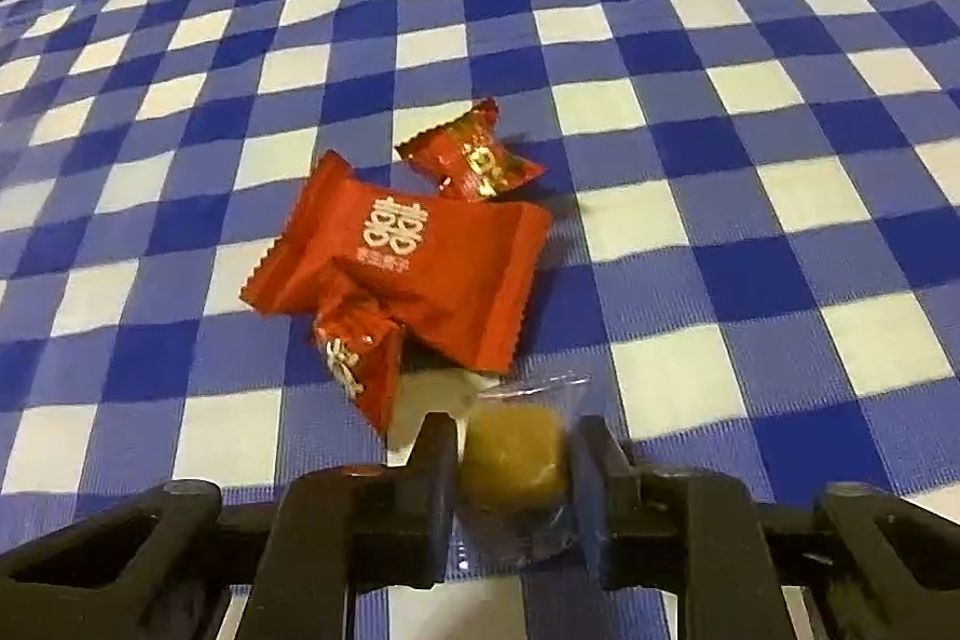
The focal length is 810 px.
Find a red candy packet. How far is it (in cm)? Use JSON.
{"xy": [356, 335], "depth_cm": 17.9}
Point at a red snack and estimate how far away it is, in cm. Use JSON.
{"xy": [458, 154], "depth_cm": 22.3}
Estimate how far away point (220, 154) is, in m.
0.270
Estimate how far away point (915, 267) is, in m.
0.199
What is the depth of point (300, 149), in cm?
26.6
